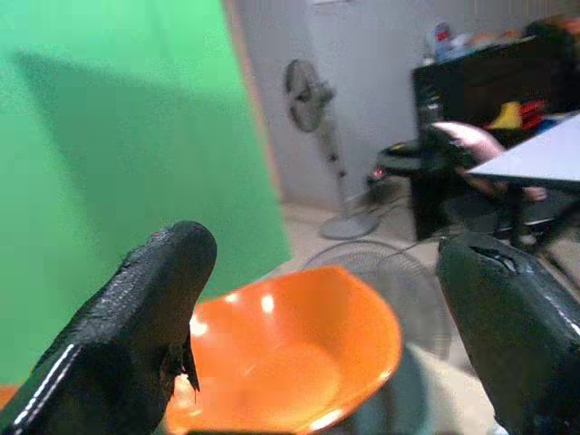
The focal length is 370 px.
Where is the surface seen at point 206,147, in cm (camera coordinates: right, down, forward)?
(-10.7, -8.6, 44.4)

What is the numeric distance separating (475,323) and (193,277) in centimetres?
6.5

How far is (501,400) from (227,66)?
44.5 cm

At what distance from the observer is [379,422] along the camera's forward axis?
280mm

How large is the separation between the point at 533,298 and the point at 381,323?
26.3cm

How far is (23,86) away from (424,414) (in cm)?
45.0

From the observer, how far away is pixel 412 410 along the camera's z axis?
26.9 centimetres

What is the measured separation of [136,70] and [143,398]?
0.41m

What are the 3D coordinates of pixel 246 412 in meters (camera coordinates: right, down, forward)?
(-0.042, 0.167, 0.315)

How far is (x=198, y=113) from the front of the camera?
1.424 feet

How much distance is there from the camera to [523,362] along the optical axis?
0.219 feet

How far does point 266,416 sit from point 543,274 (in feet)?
0.96

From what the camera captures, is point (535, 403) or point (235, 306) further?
point (235, 306)

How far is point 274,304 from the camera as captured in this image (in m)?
0.40

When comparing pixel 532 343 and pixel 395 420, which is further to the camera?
pixel 395 420

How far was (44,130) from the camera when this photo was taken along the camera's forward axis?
362 mm

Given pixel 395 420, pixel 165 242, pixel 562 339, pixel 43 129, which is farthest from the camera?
pixel 43 129

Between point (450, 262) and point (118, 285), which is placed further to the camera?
point (450, 262)

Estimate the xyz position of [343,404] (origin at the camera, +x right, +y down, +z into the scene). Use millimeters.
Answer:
(32, 125, 245)

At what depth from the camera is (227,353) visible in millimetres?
362

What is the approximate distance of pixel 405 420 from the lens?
26.8 centimetres

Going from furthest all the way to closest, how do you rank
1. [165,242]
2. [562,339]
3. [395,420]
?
1. [395,420]
2. [165,242]
3. [562,339]

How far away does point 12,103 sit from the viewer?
0.35 m
